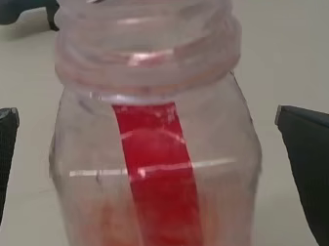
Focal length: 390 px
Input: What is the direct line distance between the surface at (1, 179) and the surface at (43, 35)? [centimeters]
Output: I'd say 40.3 centimeters.
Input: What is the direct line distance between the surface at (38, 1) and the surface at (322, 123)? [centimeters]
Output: I'd say 41.0 centimeters.
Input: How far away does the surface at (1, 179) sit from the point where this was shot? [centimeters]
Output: Roughly 8.6 centimeters from the viewpoint.
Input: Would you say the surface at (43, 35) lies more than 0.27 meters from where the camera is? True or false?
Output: True
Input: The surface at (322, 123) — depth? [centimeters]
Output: The surface at (322, 123) sits about 8.6 centimeters away.
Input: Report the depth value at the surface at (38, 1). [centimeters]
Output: It's roughly 42.6 centimeters from the lens.
